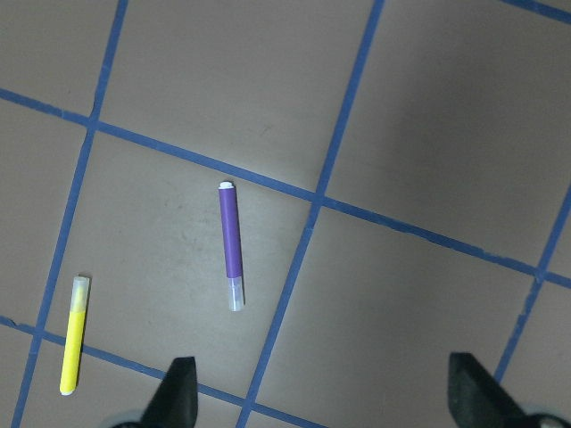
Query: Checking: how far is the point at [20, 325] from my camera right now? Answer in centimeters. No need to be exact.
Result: 46 centimeters
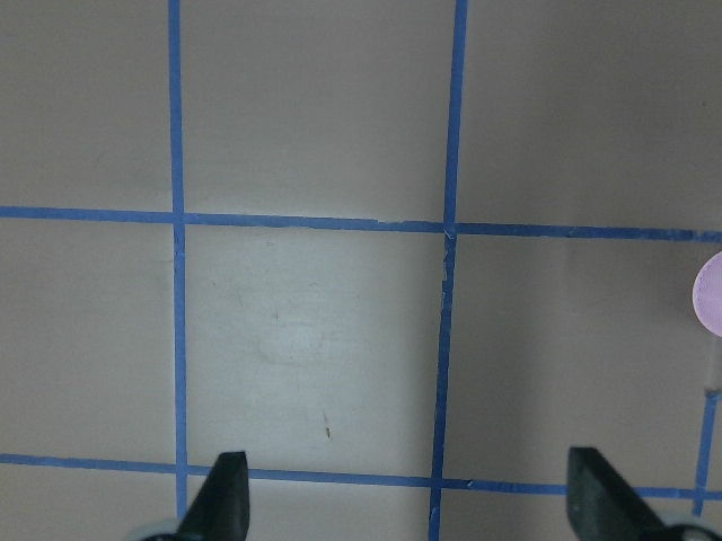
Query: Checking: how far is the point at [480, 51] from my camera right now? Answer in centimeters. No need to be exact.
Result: 44 centimeters
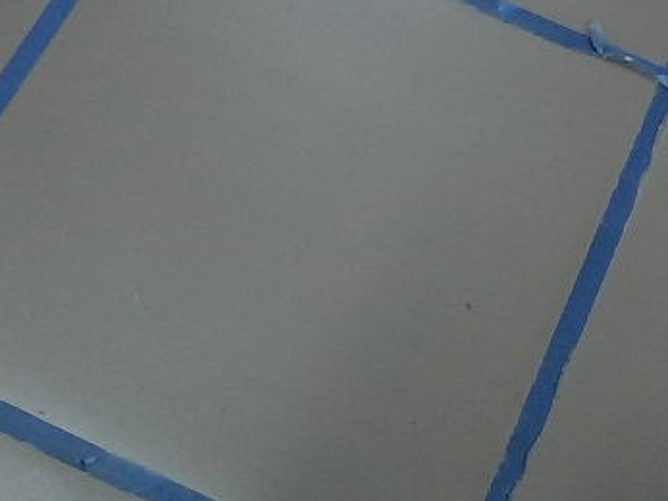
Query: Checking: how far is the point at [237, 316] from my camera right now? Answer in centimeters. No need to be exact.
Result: 34 centimeters
